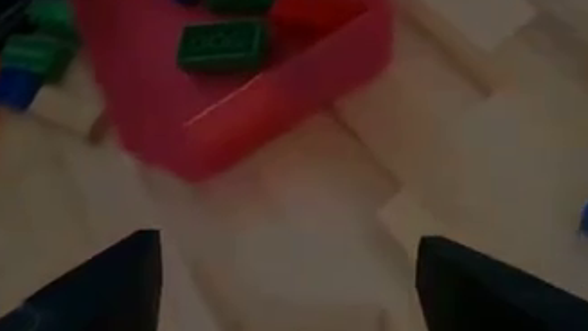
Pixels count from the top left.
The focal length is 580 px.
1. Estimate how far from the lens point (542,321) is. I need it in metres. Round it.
0.07 metres
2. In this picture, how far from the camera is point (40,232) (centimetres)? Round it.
42 centimetres
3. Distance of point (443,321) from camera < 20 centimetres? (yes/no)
yes
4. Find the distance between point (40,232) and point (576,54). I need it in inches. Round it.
15 inches
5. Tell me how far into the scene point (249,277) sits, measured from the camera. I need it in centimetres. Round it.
36 centimetres
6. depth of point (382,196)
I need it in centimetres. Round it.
35 centimetres
